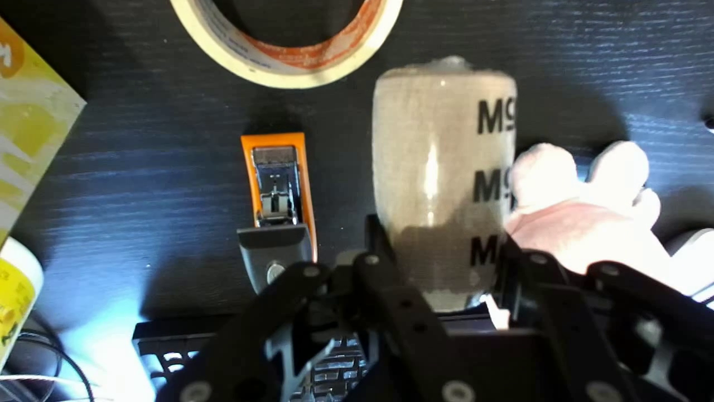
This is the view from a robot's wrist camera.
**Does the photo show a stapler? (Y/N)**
Y

